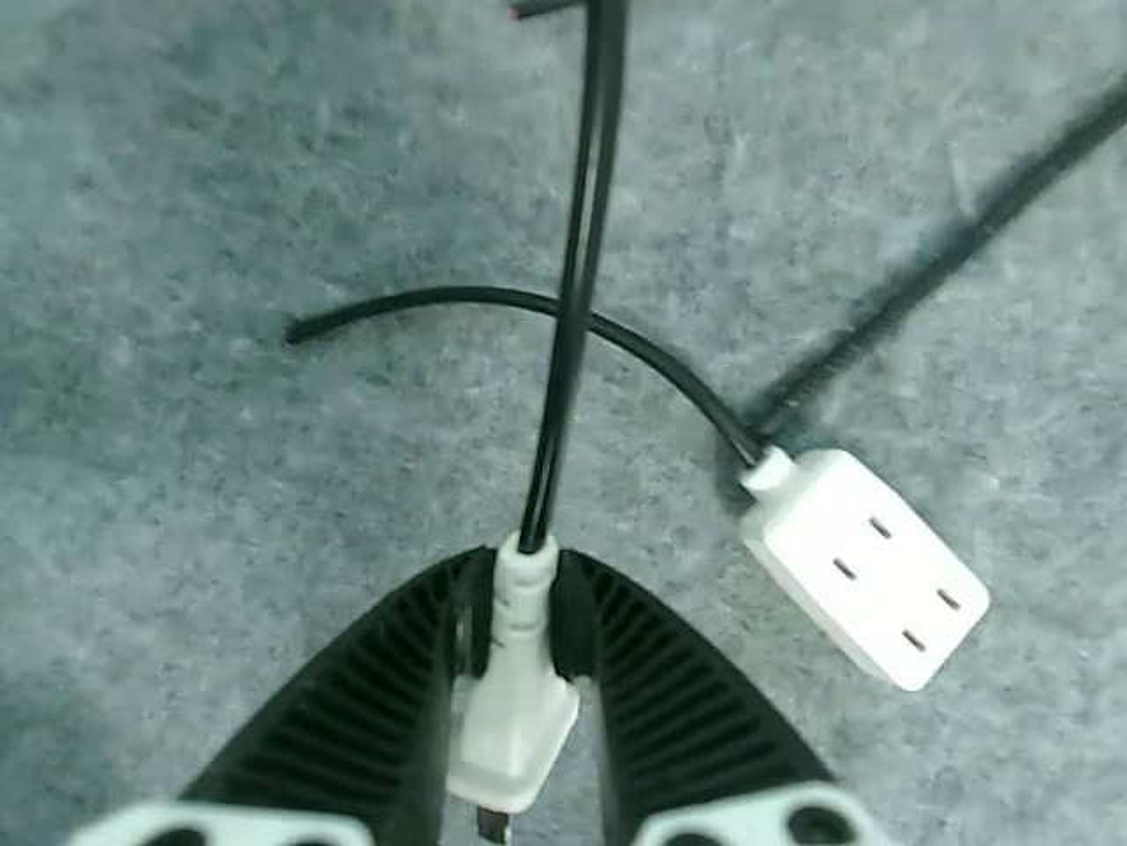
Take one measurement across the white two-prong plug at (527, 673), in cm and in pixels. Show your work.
True span ≈ 4.1 cm
Edge pixels: (493, 811), (558, 549)
Span in pixels = √((558 − 493)² + (811 − 549)²) = 270 px
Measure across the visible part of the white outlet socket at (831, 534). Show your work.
True span ≈ 5.5 cm
Edge pixels: (759, 462), (950, 653)
Span in pixels = √((950 − 759)² + (653 − 462)²) = 270 px
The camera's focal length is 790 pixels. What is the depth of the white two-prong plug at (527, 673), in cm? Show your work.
Depth = focal length × true span ÷ span in pixels = 790 × 4.1 ÷ 270 = 12.0 cm
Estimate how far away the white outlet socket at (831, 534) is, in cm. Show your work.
Depth = focal length × true span ÷ span in pixels = 790 × 5.5 ÷ 270 = 16.1 cm
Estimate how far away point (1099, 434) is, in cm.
17.7
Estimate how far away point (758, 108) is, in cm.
17.5
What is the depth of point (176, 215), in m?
0.193
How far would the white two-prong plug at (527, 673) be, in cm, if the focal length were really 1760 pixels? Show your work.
Depth = focal length × true span ÷ span in pixels = 1760 × 4.1 ÷ 270 = 26.7 cm
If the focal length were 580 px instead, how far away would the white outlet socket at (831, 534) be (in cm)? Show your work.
Depth = focal length × true span ÷ span in pixels = 580 × 5.5 ÷ 270 = 11.8 cm
